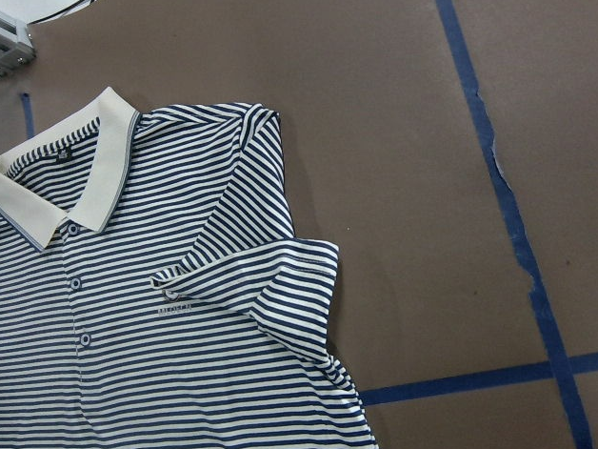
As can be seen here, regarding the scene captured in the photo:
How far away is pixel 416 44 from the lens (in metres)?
0.309

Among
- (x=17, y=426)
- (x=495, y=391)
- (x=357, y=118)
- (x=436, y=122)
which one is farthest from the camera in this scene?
(x=17, y=426)

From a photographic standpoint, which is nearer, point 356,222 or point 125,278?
point 356,222

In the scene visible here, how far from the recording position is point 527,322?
266mm

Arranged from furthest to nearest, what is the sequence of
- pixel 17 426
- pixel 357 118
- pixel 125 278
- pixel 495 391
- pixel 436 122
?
pixel 17 426 → pixel 125 278 → pixel 357 118 → pixel 436 122 → pixel 495 391

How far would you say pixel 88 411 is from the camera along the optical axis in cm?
37.6

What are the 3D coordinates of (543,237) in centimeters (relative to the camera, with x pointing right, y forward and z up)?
(14.9, 26.7, -0.8)

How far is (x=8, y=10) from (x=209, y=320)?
0.410 m

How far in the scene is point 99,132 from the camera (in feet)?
1.288

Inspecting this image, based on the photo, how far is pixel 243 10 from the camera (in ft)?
1.205

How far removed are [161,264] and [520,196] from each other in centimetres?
27.3

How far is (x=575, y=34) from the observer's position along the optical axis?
0.273 m

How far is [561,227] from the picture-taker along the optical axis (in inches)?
10.42

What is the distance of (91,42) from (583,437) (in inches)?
19.76

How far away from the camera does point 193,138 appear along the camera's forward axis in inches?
14.47

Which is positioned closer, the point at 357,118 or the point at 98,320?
the point at 357,118

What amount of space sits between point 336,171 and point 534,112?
13.3 centimetres

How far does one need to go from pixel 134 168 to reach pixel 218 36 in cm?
13.4

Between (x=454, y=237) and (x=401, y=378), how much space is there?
3.88 inches

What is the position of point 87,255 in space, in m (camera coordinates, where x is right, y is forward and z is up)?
(-0.188, 0.391, -0.028)

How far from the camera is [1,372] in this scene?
420 mm

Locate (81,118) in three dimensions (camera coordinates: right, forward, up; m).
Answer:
(-0.204, 0.412, 0.099)

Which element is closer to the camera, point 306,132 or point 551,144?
point 551,144
